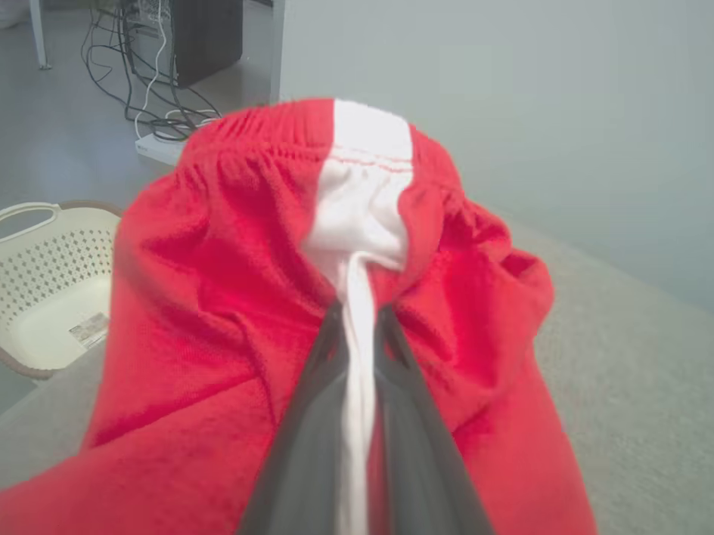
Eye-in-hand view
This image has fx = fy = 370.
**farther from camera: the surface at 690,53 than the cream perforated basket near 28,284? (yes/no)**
No.

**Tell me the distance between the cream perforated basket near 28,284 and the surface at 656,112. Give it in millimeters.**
Estimated: 926 mm.

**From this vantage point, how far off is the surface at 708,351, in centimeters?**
About 23.4 cm.

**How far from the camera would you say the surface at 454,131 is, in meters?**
The surface at 454,131 sits about 0.607 m away.

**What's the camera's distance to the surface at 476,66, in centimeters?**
It's roughly 54.3 cm from the lens.

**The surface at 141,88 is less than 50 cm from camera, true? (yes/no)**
No.

